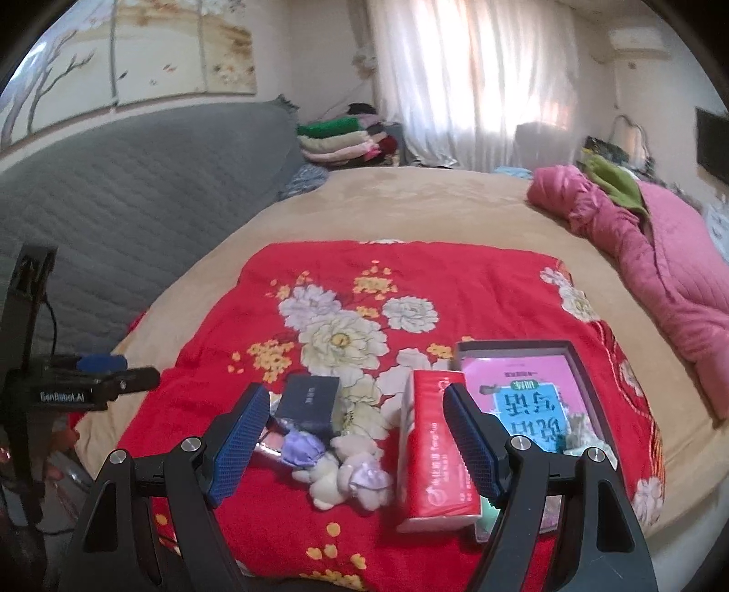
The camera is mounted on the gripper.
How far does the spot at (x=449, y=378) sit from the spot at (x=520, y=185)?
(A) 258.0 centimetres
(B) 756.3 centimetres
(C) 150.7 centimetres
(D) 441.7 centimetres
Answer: (C) 150.7 centimetres
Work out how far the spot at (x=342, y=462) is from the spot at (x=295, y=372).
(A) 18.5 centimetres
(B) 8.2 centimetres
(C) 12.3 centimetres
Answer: (A) 18.5 centimetres
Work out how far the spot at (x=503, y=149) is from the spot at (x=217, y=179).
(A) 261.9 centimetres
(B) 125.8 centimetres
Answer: (A) 261.9 centimetres
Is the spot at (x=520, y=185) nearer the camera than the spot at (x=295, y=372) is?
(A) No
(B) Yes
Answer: (A) No
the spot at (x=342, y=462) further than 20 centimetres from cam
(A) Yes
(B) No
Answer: (A) Yes
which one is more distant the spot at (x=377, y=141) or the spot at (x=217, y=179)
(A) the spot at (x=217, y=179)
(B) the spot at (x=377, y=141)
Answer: (B) the spot at (x=377, y=141)
